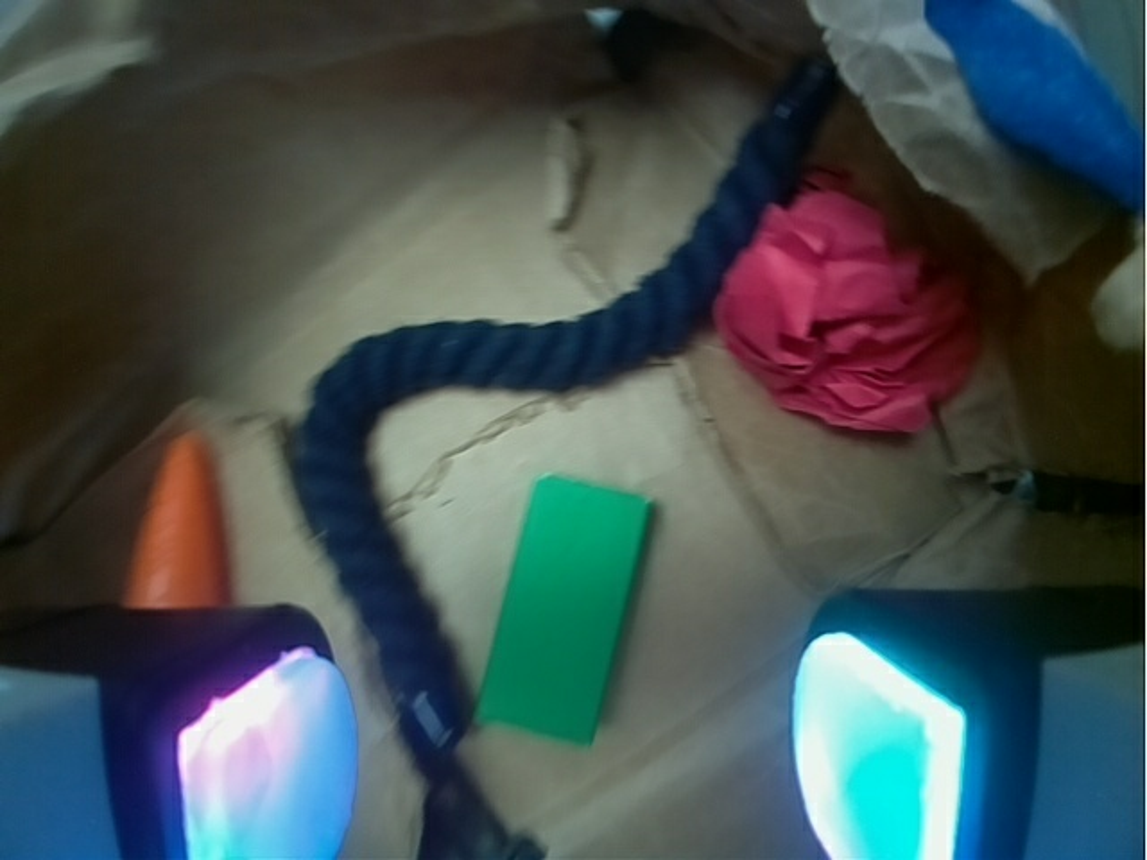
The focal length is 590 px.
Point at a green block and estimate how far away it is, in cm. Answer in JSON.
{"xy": [583, 533], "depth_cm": 14.3}
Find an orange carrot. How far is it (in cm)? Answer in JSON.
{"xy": [181, 545], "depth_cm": 15.7}
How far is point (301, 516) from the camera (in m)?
0.16
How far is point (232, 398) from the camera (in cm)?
17.7
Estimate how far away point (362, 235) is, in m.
0.18
